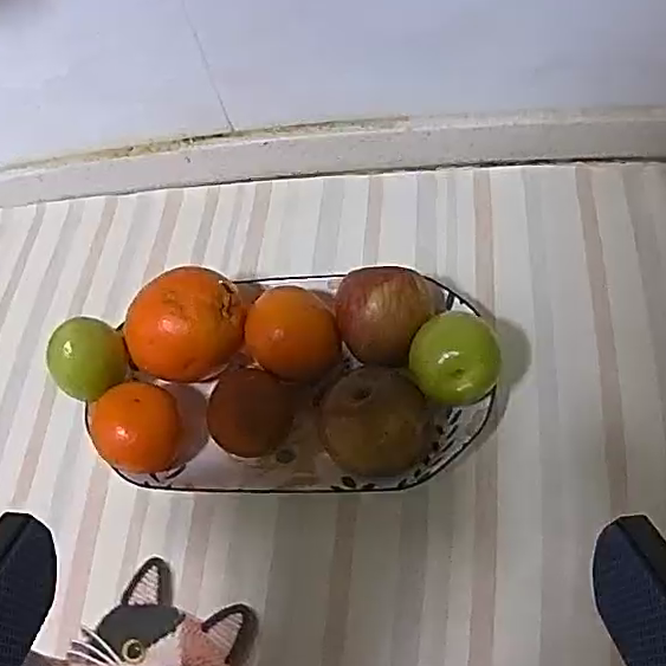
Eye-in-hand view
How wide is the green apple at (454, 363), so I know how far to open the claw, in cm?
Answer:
~5.2 cm.
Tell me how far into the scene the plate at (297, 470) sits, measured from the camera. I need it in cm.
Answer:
~44.5 cm.
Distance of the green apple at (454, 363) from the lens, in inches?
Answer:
~15.8 in.
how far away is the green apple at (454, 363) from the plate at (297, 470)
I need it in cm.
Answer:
~12.0 cm.
